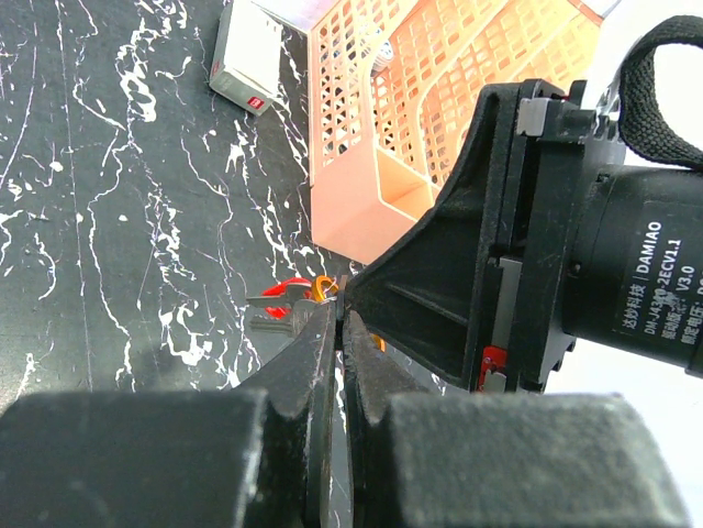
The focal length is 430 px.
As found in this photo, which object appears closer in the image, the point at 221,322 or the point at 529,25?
the point at 221,322

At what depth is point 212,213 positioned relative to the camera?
13.52 inches

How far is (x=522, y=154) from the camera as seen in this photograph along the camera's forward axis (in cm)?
11.6

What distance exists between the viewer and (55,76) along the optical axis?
11.46 inches

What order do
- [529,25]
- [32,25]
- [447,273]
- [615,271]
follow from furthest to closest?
[529,25] > [32,25] > [447,273] > [615,271]

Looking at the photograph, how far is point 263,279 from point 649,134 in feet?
0.933

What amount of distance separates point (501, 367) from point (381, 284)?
56 mm

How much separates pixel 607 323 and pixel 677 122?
2.070 ft

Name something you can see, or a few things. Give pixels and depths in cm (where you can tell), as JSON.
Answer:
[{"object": "white box", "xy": [247, 55], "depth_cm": 39.3}, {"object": "silvery key blade", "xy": [264, 322]}]

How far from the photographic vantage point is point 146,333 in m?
0.272

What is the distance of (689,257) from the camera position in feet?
0.340

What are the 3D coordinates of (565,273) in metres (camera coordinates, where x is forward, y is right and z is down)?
(0.118, 0.061, 0.002)

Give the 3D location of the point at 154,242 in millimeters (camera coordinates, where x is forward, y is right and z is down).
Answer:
(298, -131, -17)

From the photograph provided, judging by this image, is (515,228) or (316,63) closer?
(515,228)

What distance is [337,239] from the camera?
0.410m

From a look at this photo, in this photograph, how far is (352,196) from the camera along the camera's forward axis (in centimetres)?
38.8

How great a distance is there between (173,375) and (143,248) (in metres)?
0.088

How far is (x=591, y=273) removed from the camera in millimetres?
117
